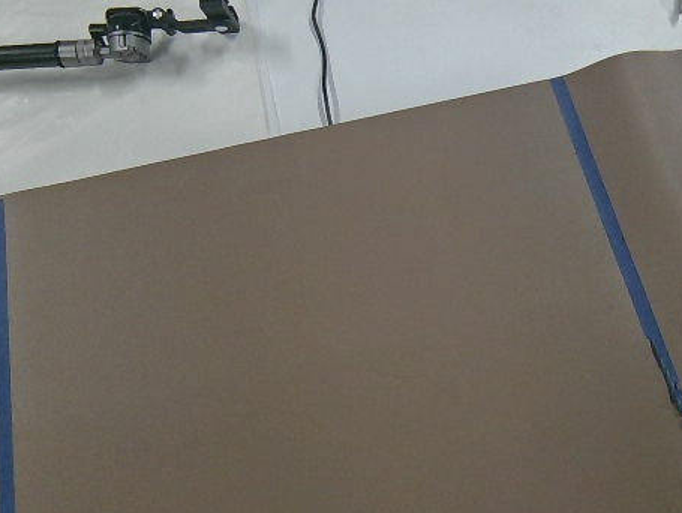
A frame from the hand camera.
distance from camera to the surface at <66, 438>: 43.4 cm
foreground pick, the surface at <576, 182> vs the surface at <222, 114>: the surface at <576, 182>
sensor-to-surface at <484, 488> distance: 39.5 cm
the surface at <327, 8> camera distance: 67.3 cm
